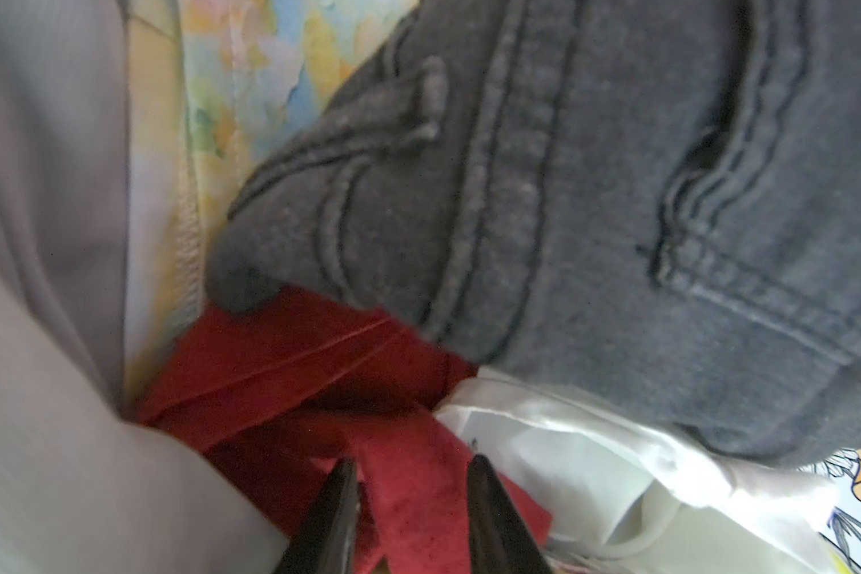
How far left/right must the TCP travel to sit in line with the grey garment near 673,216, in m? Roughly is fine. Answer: 0.04 m to the right
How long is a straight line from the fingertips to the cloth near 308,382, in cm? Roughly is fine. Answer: 3 cm
